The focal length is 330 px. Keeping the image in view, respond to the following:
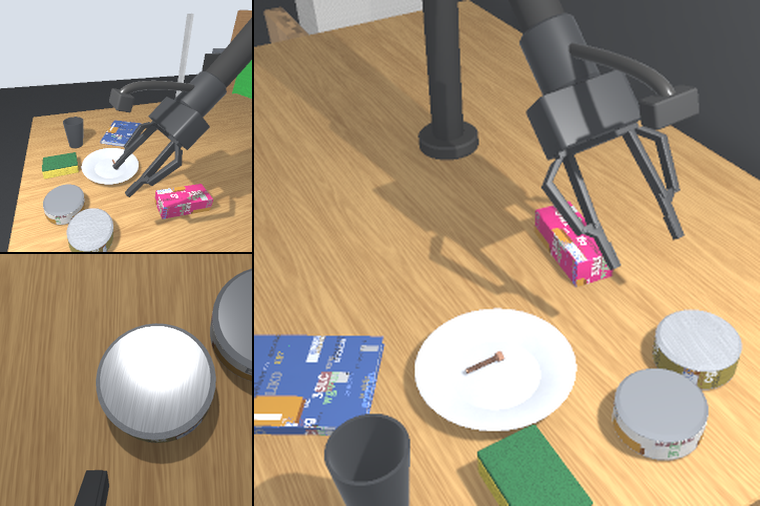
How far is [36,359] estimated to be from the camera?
285 millimetres

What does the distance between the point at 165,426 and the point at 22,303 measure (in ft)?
0.579

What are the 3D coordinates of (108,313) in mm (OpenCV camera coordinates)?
(-15, -58, 285)

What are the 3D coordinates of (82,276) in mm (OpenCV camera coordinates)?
(-38, -93, 300)

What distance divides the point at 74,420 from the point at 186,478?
9.8 centimetres

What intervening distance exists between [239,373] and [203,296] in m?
0.077

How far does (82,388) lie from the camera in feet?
0.889

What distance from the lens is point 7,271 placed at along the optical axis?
31.5cm

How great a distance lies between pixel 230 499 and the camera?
0.228m

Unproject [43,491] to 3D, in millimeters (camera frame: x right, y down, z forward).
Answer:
(-61, 84, 254)

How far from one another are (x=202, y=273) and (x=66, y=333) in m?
0.128

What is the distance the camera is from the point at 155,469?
0.243m

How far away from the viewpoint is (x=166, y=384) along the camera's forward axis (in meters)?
0.223

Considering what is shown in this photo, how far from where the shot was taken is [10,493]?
259 mm

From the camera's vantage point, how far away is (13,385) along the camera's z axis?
282 millimetres

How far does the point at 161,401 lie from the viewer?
22.0cm
